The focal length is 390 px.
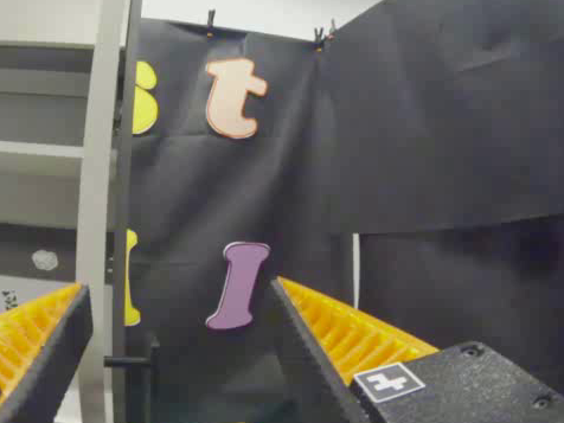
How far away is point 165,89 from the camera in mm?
1005

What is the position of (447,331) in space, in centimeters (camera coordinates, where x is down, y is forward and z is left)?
(32.2, 78.6, -39.3)

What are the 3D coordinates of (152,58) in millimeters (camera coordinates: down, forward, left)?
(-516, 1004, 376)

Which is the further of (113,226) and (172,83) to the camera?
(172,83)

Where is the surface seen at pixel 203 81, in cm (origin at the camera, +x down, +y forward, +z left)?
(-43.5, 104.8, 22.4)

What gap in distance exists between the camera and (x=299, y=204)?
3.670ft

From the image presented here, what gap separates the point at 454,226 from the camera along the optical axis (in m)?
0.78

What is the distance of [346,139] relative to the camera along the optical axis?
1.10 meters

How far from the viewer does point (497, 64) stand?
0.68m

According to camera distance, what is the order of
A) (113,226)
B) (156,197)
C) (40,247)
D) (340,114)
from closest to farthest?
(113,226) → (40,247) → (156,197) → (340,114)

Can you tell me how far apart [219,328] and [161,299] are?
19.2 cm

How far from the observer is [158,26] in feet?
3.42

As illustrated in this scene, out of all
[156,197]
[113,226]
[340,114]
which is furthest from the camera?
[340,114]

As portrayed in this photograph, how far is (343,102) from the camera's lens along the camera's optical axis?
1.12 metres

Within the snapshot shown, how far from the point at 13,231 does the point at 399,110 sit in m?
0.95

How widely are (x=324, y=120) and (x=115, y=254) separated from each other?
0.90 metres

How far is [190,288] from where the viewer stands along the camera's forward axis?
38.54 inches

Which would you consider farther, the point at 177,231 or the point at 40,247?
the point at 177,231

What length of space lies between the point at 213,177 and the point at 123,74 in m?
0.60

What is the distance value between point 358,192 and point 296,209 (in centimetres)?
19.0

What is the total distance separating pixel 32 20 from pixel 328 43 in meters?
1.03

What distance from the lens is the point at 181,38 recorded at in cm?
106.3

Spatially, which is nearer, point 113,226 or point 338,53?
point 113,226
